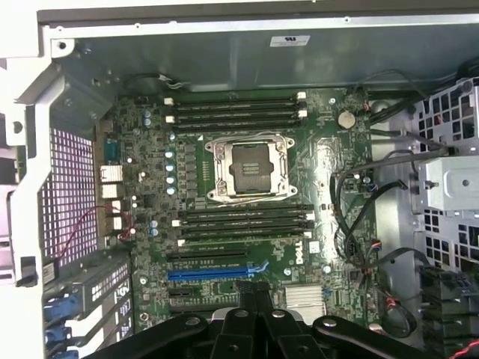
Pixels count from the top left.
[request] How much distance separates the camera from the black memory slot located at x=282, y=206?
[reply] 13.5 inches
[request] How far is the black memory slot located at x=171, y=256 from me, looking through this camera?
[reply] 13.2 inches
